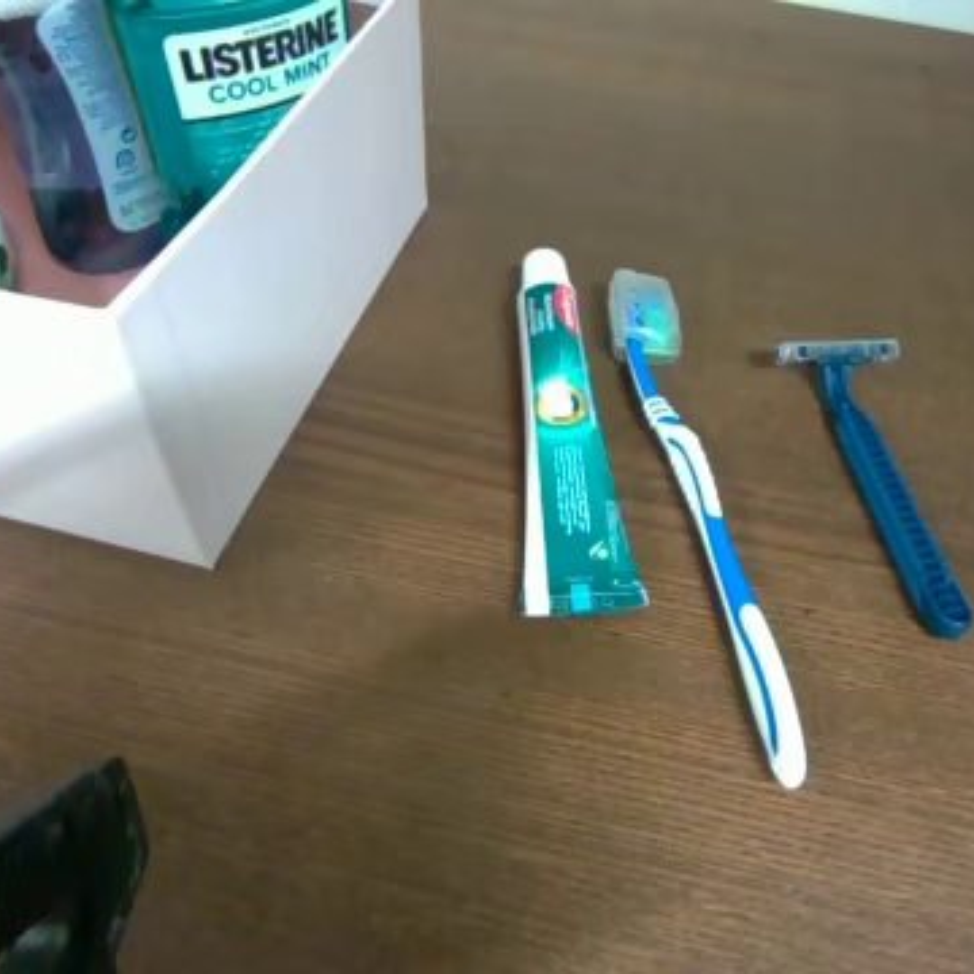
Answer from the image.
Check whether the bottle at (225, 55) lies right of the TCP. (Y/N)

N

If the hand keeps moving straight where it points, how far until the fingertips are level with the bottle at (225, 55)? Report lengths in centimeters. Reply in plain English.

20.6 cm from the fingertips.

